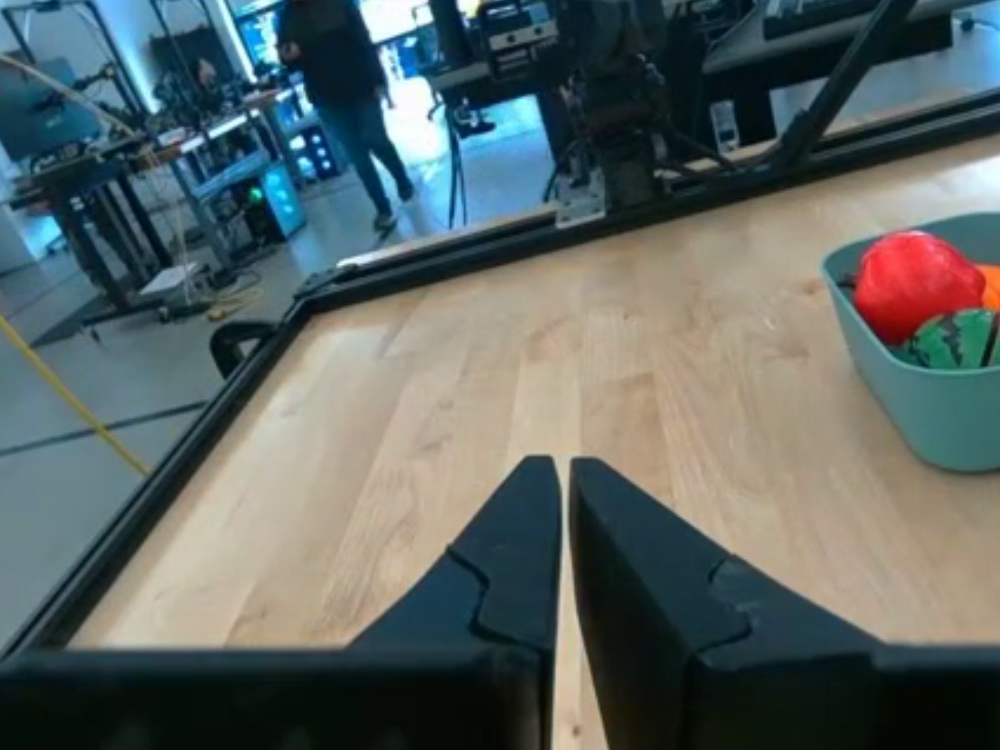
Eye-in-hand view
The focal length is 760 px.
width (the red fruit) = 54 mm
